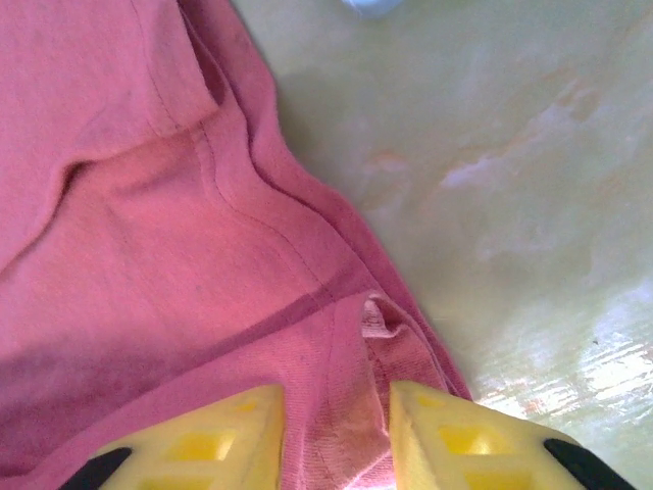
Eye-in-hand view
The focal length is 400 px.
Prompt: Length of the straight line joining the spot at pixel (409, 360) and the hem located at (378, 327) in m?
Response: 0.013 meters.

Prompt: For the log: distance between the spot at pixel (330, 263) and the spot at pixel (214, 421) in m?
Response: 0.057 meters.

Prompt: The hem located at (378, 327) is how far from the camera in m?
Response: 0.112 meters.

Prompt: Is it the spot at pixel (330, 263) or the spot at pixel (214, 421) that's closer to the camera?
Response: The spot at pixel (214, 421).

